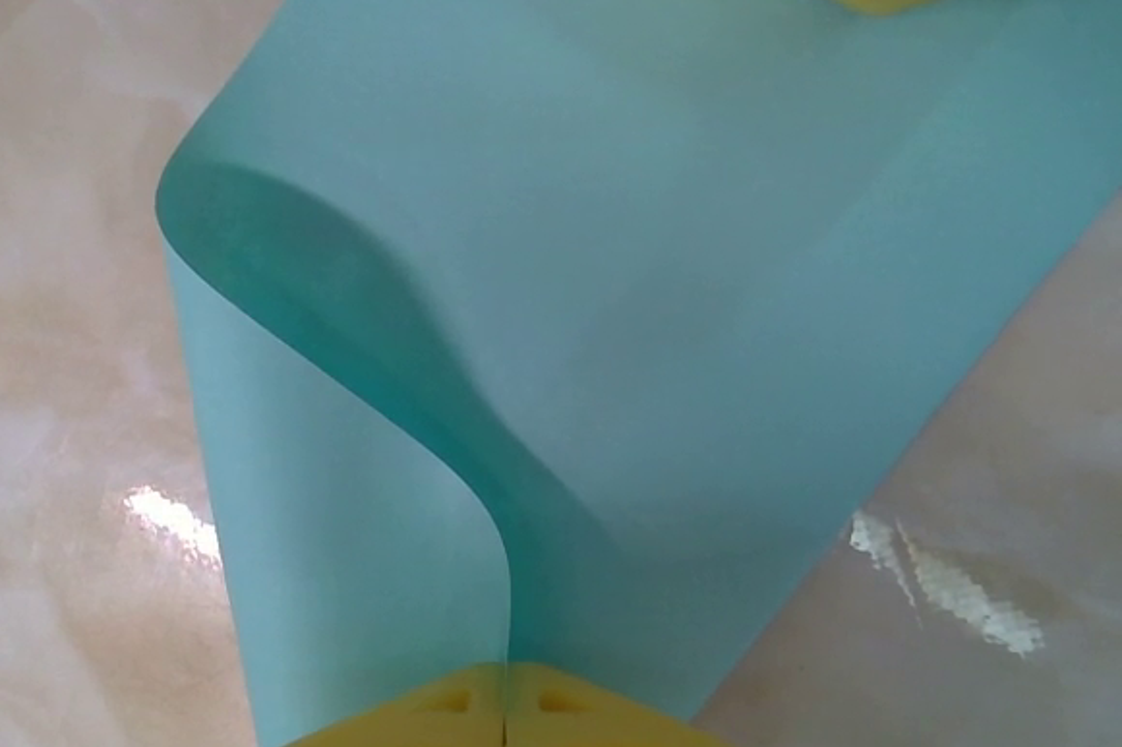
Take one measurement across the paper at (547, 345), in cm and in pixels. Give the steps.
Physical span ≈ 10.2 cm
Edge pixels: (186, 345), (985, 345)
Span in pixels = 985 − 186 = 799 px
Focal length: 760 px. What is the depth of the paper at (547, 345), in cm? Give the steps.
Depth = focal length × physical span ÷ span in pixels = 760 × 10.2 ÷ 799 = 9.7 cm
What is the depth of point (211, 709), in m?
0.111
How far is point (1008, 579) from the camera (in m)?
0.092
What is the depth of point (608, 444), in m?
0.097
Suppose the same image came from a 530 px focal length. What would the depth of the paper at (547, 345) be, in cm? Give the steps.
Depth = focal length × physical span ÷ span in pixels = 530 × 10.2 ÷ 799 = 6.8 cm
